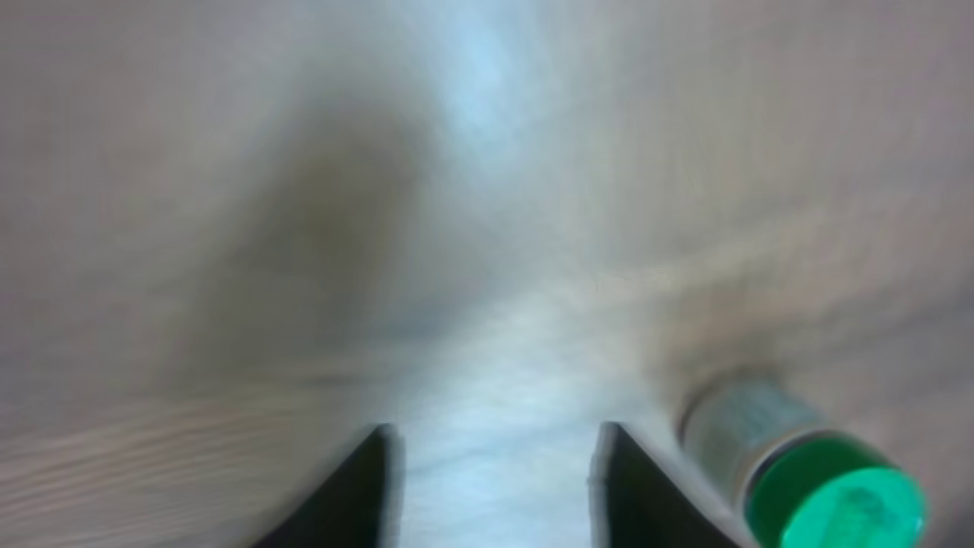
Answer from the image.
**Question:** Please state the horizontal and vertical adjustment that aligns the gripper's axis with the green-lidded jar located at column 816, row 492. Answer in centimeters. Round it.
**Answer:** In the gripper's frame, pointing the fingers straight at the green-lidded jar located at column 816, row 492 calls for a shift of 14 cm to the right and 10 cm down.

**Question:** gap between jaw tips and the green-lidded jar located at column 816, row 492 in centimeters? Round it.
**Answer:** About 19 cm from the green-lidded jar located at column 816, row 492.

